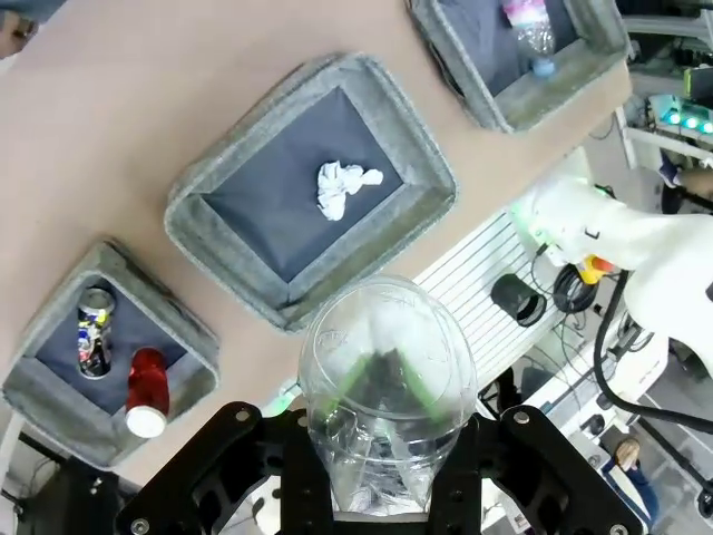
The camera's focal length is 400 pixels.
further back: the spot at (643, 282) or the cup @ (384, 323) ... spot at (643, 282)
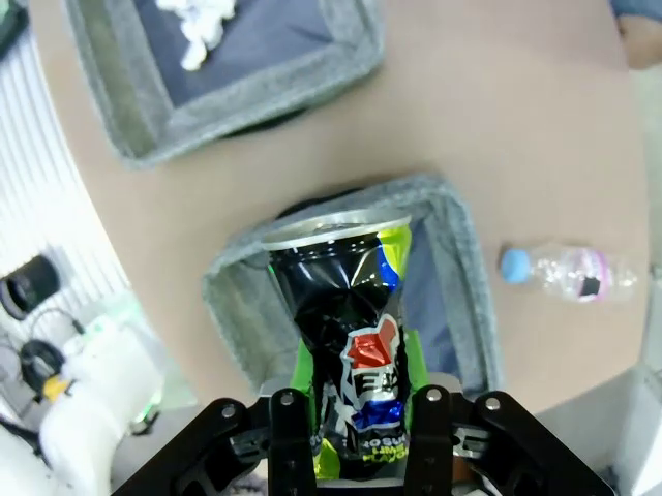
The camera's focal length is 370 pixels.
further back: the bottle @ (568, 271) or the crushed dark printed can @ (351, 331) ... bottle
